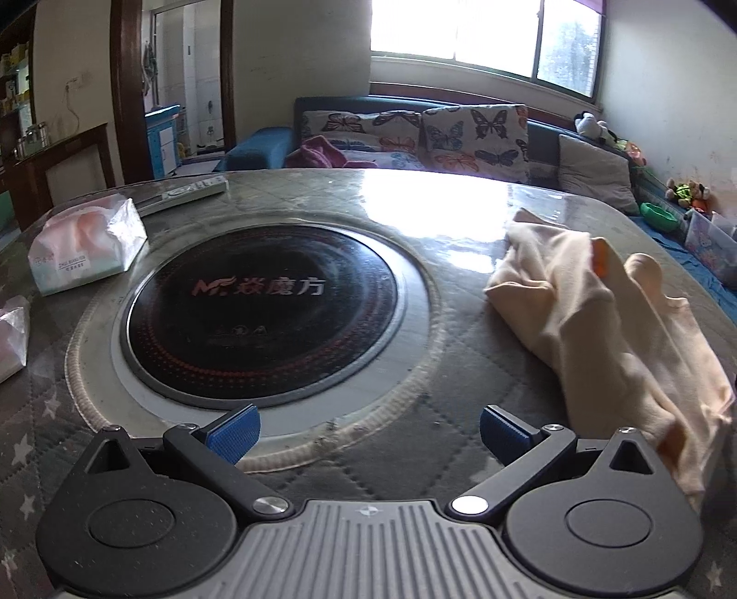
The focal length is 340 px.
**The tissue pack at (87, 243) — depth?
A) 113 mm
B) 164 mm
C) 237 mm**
C) 237 mm

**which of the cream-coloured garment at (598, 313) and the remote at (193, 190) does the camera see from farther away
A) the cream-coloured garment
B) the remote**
B) the remote

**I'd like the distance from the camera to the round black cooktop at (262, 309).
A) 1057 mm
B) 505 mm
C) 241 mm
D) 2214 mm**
C) 241 mm

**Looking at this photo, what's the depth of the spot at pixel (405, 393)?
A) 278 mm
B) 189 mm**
B) 189 mm

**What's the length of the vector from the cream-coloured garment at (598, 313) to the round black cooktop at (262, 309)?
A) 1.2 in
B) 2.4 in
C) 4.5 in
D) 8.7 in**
D) 8.7 in

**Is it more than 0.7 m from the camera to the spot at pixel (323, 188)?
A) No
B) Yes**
A) No

